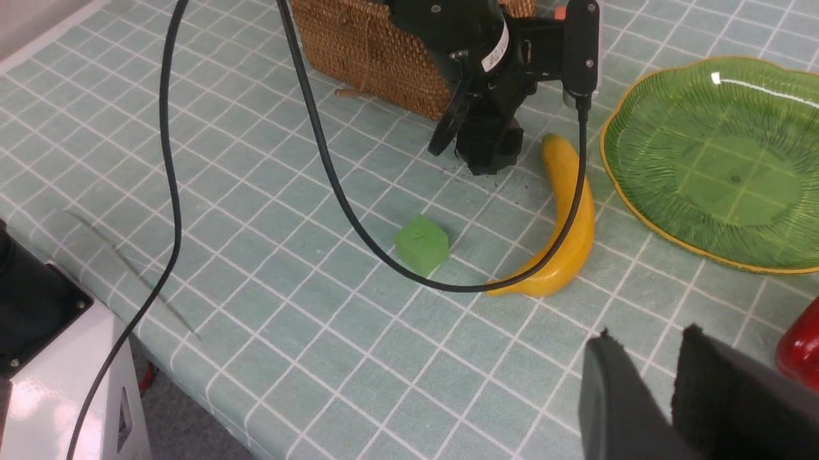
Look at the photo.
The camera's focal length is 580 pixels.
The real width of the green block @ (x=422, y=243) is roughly 5 cm.
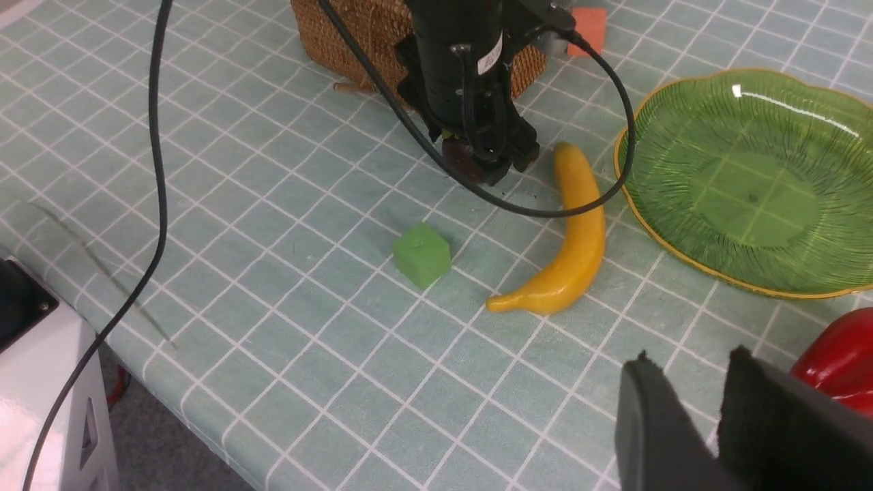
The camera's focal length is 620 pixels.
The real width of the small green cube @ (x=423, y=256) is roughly 5 cm.
